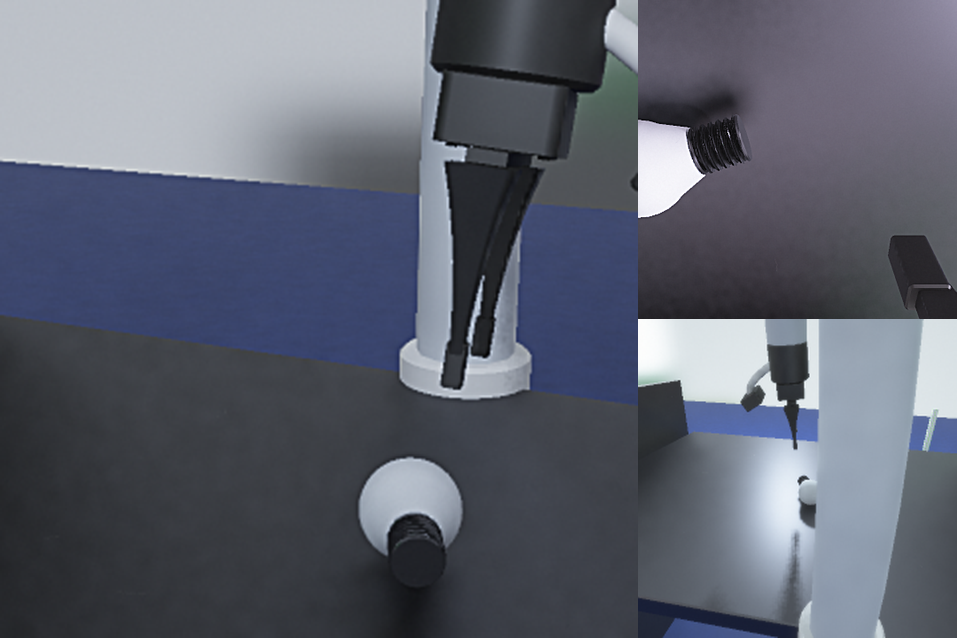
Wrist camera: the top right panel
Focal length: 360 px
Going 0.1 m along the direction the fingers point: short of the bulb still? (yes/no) No.
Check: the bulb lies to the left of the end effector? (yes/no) Yes.
